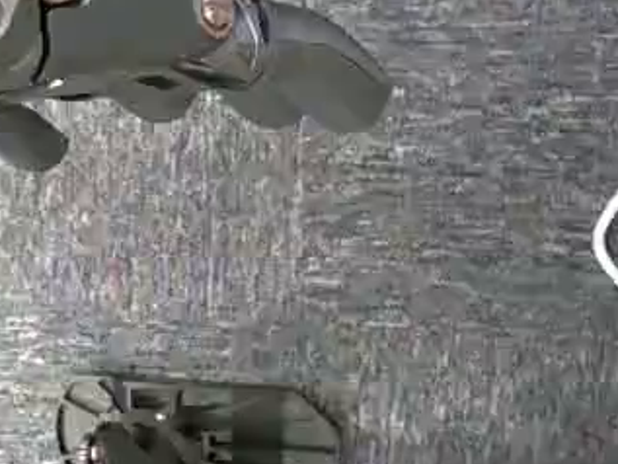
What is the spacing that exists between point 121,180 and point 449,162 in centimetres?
24.9

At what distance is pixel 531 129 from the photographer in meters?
0.62

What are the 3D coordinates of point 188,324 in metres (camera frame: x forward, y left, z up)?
(0.661, 0.098, -0.074)

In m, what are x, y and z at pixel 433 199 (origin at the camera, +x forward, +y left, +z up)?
(0.629, -0.086, 0.021)

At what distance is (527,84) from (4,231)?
418 mm

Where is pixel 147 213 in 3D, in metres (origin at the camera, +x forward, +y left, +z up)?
(0.662, 0.130, 0.015)

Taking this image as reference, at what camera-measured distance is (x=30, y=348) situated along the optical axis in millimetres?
682

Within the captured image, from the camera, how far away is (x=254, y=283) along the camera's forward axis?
65.1cm

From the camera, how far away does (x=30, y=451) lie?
689 millimetres

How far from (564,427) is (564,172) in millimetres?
180

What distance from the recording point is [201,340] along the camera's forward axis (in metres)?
0.66

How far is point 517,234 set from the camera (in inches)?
24.48

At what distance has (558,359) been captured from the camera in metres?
0.62

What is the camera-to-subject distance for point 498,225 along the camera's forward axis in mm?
623

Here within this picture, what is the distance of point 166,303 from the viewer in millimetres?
663

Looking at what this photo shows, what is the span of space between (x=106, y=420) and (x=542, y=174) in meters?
0.37

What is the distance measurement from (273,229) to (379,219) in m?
0.08

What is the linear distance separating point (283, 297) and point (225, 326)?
0.05 metres
